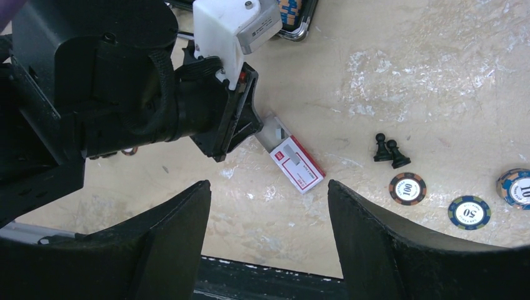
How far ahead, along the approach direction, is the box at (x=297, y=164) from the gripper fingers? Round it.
14 cm

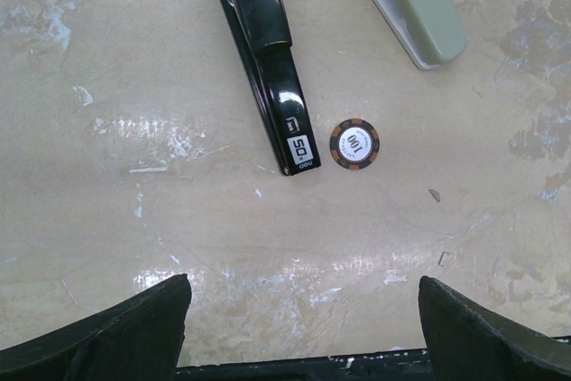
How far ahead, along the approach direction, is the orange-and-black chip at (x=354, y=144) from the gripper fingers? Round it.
17 cm

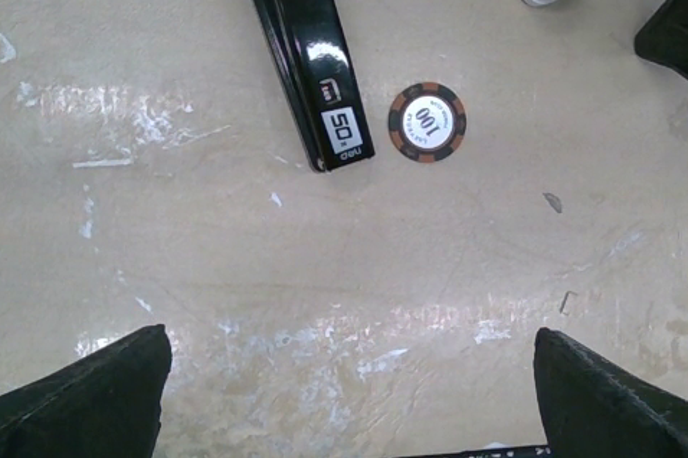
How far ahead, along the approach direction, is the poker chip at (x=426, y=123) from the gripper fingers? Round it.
17 cm

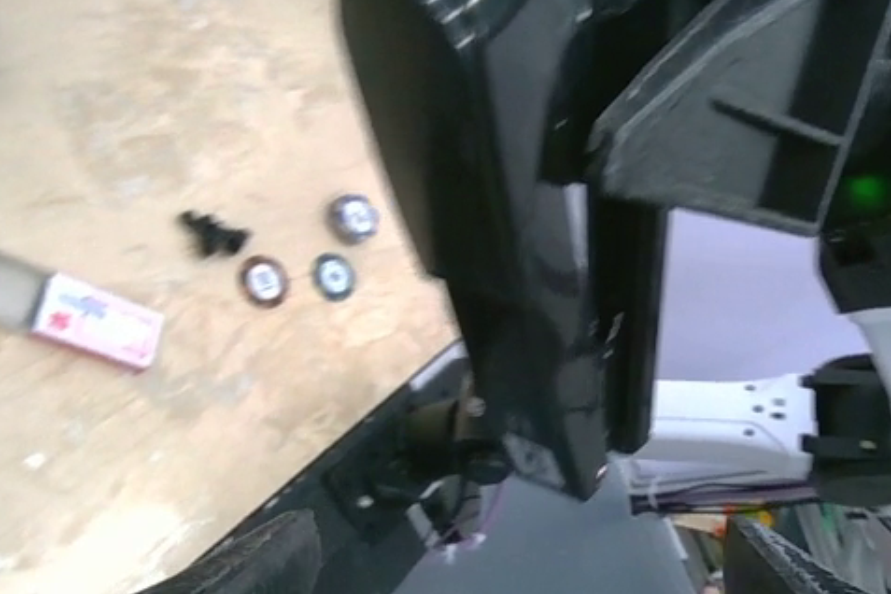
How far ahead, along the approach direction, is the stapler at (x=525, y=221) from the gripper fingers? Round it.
3 cm

